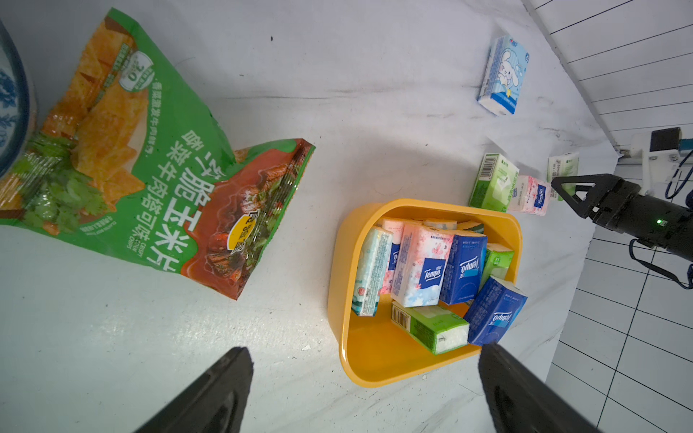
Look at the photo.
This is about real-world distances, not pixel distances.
A straight line from pixel x=227, y=30 to pixel x=237, y=271 would be 17 cm long.
The camera is separated from pixel x=172, y=163 by 13 cm.
The z-distance from the camera to pixel x=226, y=222 is 15 cm.
Pixel x=274, y=325 lies at roughly 23 cm from the camera.
Pixel x=159, y=169 is at a depth of 13 cm.
Pixel x=237, y=271 lies at roughly 18 cm from the camera.
Relative to the camera, pixel x=227, y=30 sits at a depth of 18 cm.
